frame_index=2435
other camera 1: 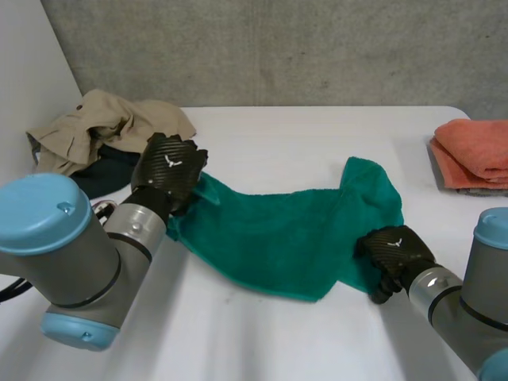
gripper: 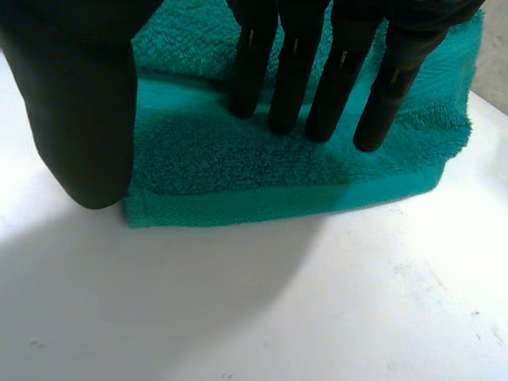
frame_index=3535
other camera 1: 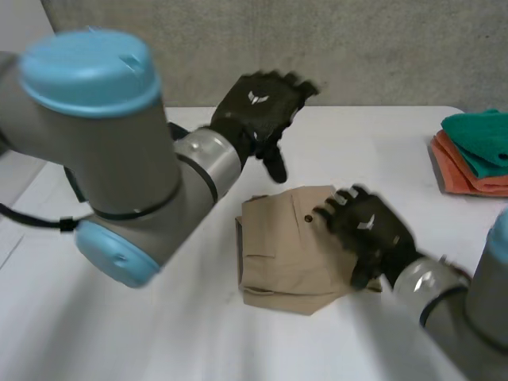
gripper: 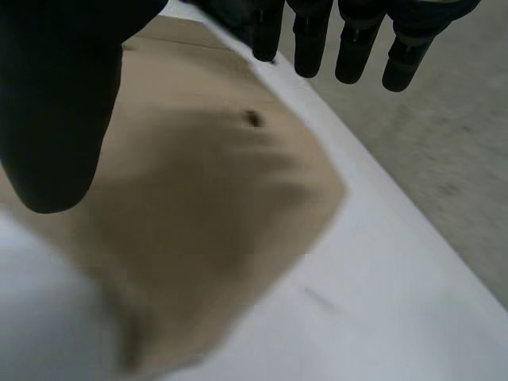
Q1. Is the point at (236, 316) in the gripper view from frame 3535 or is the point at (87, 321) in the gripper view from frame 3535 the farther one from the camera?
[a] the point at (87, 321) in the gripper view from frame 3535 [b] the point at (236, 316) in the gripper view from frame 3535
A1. [b] the point at (236, 316) in the gripper view from frame 3535

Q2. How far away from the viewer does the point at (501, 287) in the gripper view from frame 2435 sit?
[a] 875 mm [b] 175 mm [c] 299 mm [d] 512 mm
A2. [b] 175 mm

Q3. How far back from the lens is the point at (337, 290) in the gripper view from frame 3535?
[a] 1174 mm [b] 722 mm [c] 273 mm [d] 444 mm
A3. [c] 273 mm

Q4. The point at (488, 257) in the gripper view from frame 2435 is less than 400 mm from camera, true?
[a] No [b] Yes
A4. [b] Yes

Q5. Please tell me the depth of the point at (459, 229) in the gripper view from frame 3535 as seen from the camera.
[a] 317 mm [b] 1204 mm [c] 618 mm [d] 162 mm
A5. [c] 618 mm

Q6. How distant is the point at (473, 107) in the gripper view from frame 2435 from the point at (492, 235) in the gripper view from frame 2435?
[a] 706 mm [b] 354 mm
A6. [b] 354 mm

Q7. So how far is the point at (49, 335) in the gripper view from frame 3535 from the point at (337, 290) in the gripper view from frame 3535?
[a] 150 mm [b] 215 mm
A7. [b] 215 mm

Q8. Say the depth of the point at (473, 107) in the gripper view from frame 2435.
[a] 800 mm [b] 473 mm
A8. [b] 473 mm

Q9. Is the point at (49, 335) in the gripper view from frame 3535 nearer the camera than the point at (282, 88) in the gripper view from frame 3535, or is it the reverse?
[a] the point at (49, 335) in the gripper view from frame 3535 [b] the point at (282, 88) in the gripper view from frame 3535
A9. [a] the point at (49, 335) in the gripper view from frame 3535

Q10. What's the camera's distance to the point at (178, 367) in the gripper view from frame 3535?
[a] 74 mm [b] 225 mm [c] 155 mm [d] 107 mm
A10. [c] 155 mm

